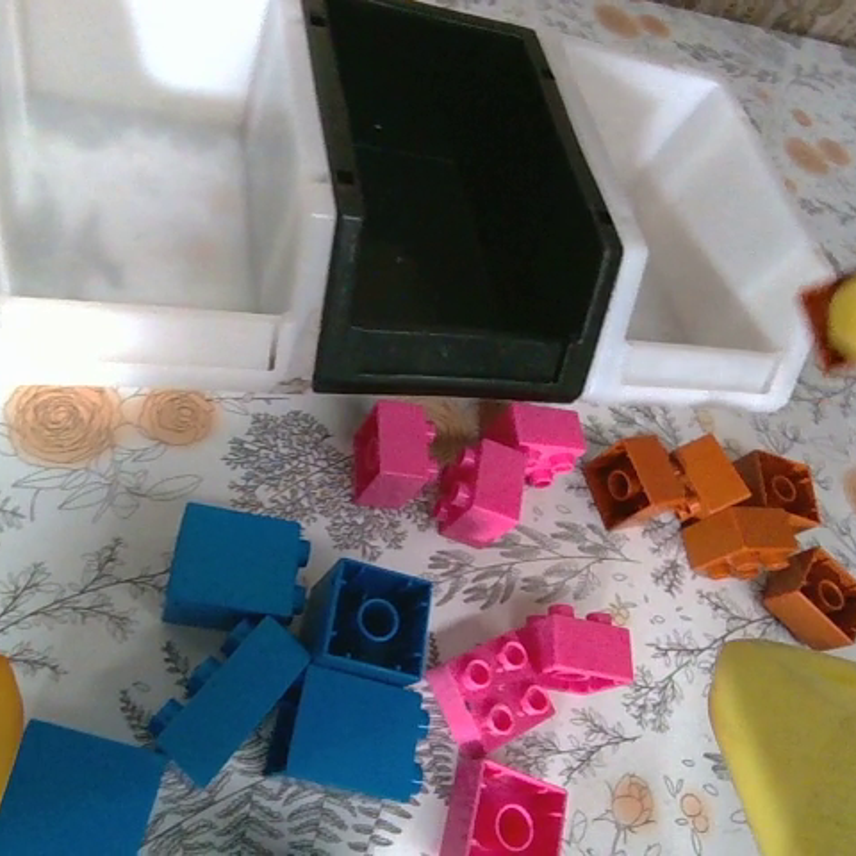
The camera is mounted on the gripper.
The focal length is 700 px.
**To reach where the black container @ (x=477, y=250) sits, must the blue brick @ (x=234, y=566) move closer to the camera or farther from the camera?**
farther

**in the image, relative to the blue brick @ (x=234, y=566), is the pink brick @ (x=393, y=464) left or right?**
right

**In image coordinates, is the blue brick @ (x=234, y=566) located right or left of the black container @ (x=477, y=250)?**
left

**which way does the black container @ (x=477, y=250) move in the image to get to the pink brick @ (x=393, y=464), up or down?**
down

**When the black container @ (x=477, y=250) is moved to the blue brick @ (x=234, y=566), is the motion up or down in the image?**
down

